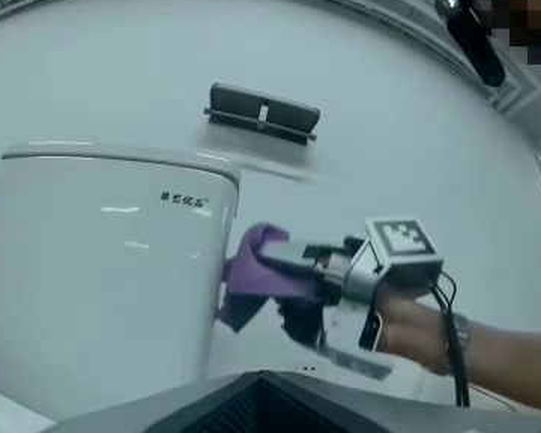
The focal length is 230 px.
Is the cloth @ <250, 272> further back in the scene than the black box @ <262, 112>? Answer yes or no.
no
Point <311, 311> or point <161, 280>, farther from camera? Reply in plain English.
Ranking point <311, 311> and point <161, 280> by depth, the farther comes out as point <311, 311>.
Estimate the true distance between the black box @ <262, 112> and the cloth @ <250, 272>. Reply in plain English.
The straight-line distance between the black box @ <262, 112> and the cloth @ <250, 272> is 0.461 meters.
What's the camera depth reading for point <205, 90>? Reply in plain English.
From the lens, point <205, 90> is about 0.681 meters away.
